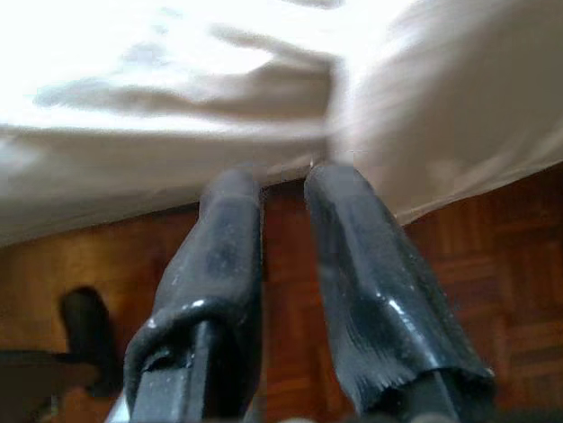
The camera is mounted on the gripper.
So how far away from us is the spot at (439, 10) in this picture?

It's about 0.149 meters away.

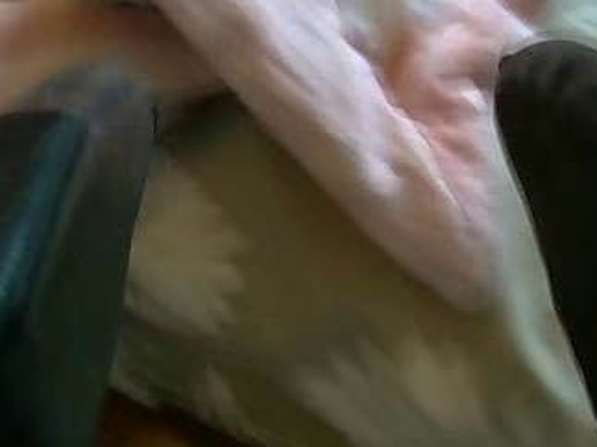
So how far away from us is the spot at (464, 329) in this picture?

It's about 0.250 meters away.

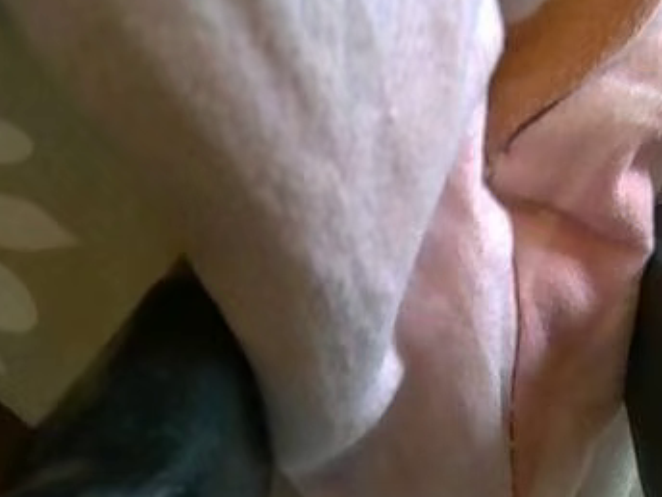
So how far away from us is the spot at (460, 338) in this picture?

It's about 0.074 meters away.

